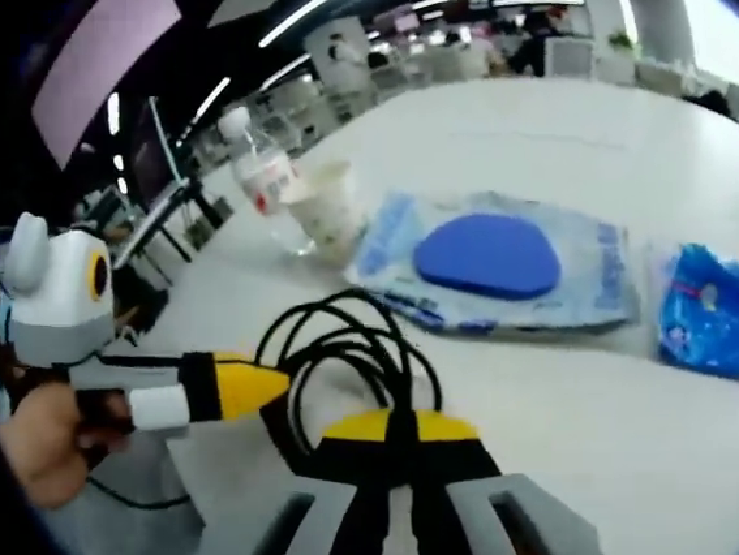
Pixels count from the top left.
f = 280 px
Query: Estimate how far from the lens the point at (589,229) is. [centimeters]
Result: Maybe 15.6 cm.
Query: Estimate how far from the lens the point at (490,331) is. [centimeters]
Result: Maybe 15.6 cm.
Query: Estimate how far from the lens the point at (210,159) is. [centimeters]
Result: Maybe 389.4 cm.
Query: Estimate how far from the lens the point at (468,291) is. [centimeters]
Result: Maybe 17.8 cm.
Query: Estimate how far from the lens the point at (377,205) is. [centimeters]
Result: Maybe 32.3 cm.
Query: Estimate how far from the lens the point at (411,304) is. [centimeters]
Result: Maybe 18.9 cm.
